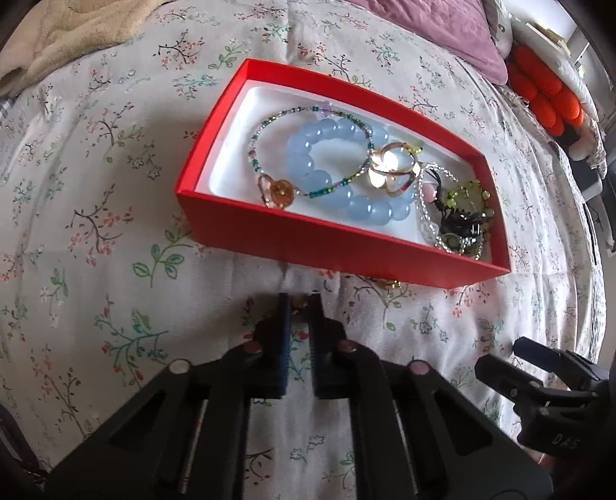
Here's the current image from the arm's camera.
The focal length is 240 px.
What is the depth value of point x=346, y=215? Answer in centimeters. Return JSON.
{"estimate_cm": 10.1}
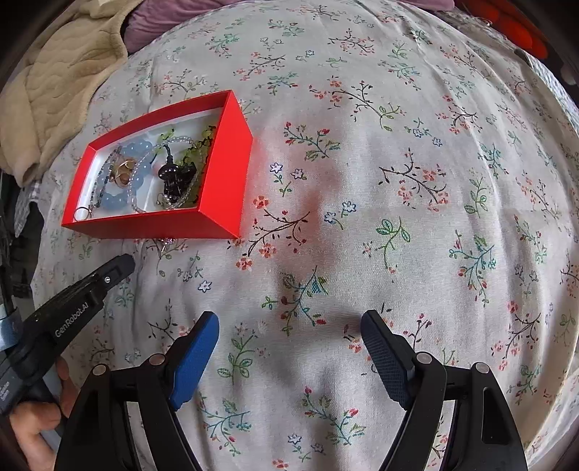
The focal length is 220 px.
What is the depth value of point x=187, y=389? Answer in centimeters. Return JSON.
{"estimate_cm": 7.0}
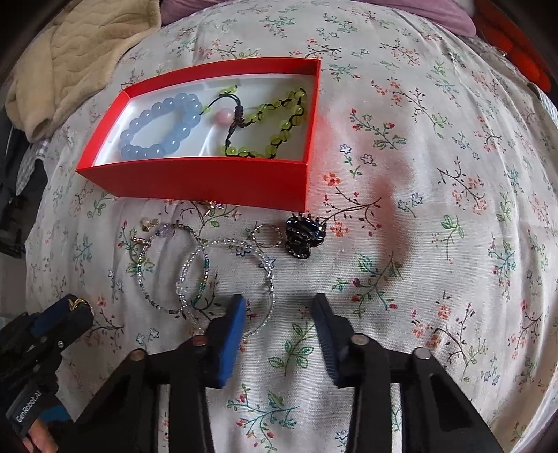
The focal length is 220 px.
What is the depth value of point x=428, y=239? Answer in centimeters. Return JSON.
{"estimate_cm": 11.5}
